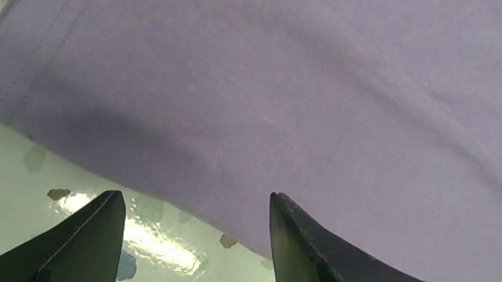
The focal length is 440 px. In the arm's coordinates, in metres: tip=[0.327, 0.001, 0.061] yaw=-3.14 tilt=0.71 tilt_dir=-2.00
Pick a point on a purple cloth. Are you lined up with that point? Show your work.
Purple cloth: pixel (173, 48)
Where the gripper would land if lowered vertically: (160, 159)
Error right in the image: about 0.006 m
Error up in the image: about 0.049 m
Image right, in the arm's axes = (cos(yaw), sin(yaw)) = (cos(-3.14), sin(-3.14)) = (-1.000, -0.002)
Image up, in the arm's axes = (-sin(yaw), cos(yaw)) = (0.002, -1.000)
Move = error right * image right + error up * image up = 0.006 * (-1.000, -0.002) + 0.049 * (0.002, -1.000) = (-0.006, -0.049) m
Goal = tip + move = (0.327, 0.001) + (-0.006, -0.049) = (0.321, -0.048) m
Length of the move = sqrt((-0.006)^2 + (-0.049)^2) = 0.049 m
Lined up (within 0.02 m)? 0.049 >= 0.02, so no
